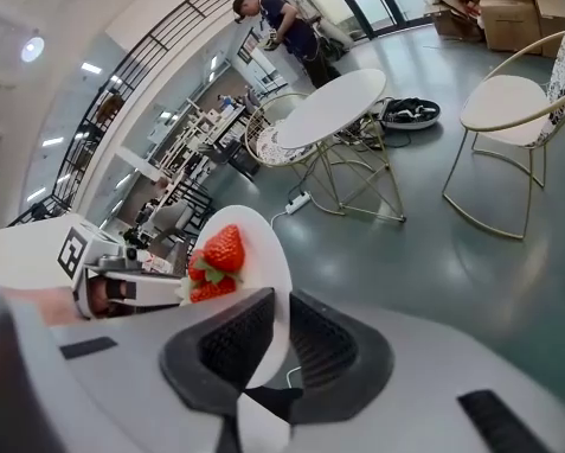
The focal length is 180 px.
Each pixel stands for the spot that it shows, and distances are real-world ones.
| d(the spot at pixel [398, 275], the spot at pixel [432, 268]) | 0.16 m |
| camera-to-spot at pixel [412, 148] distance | 0.95 m |
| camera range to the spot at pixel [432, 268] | 0.65 m |
